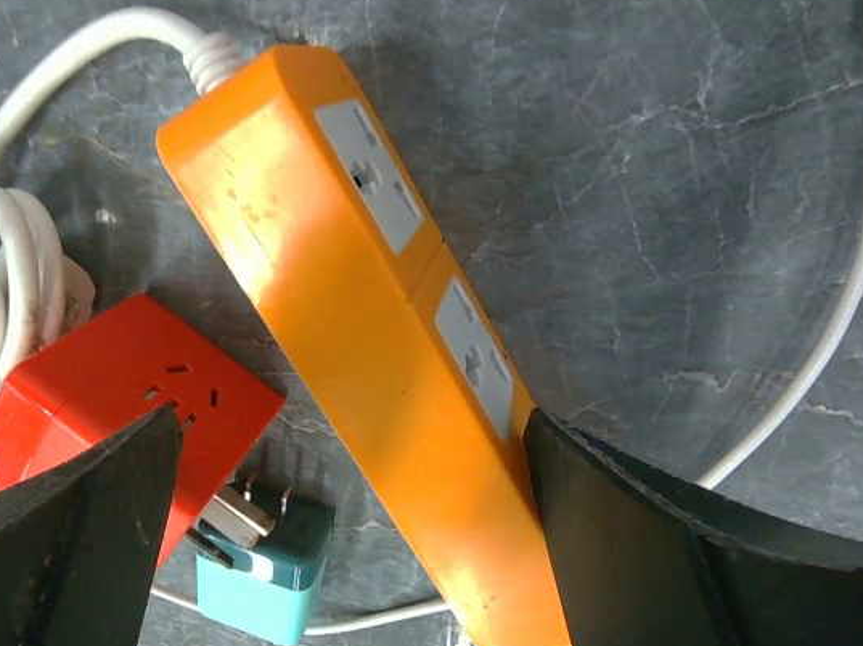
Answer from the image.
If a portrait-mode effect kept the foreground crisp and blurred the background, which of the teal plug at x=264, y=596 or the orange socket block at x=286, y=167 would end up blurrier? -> The teal plug
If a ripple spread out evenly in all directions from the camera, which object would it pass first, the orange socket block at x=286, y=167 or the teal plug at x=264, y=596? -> The orange socket block
